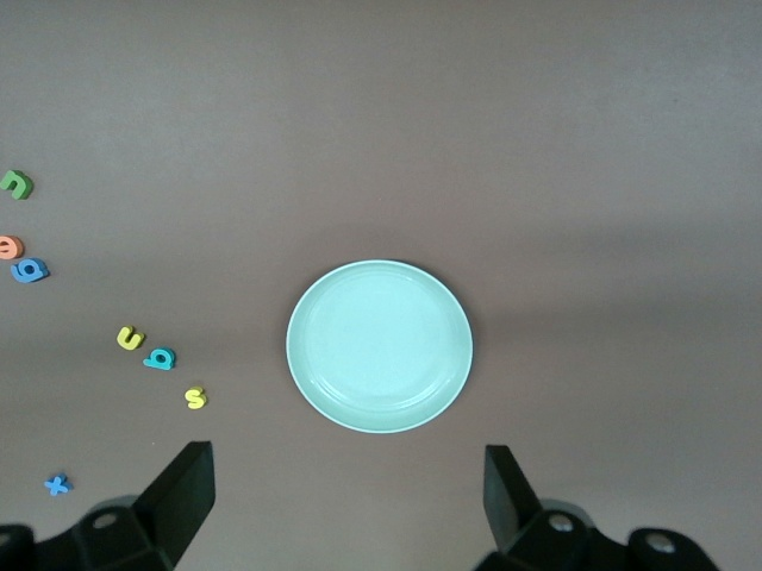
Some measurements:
[request] For a 40 centimetres opening, is the blue plate narrow enough? Answer yes or no.
[reply] Yes
[request] camera to the blue plate distance pls
[reply] ~51.5 centimetres
